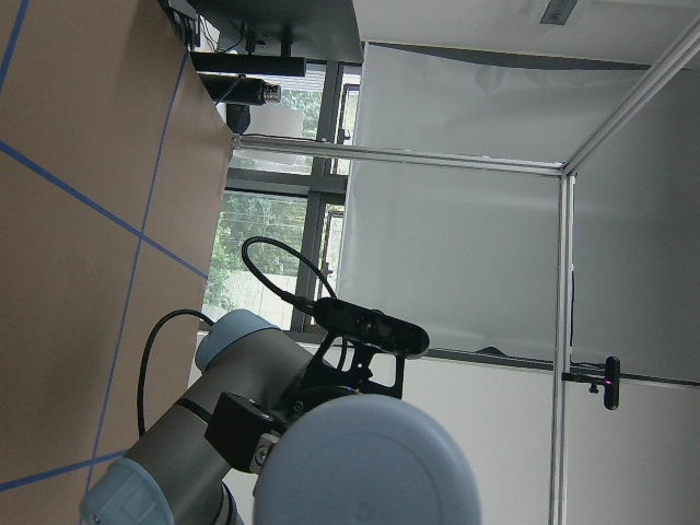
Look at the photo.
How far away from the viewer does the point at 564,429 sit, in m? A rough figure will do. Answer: 1.16
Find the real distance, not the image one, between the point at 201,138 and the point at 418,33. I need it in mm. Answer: 2014
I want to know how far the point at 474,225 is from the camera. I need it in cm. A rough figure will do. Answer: 268
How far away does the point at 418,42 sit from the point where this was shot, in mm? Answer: 2867
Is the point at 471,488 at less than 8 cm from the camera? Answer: No
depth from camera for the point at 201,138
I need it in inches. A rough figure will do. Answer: 46
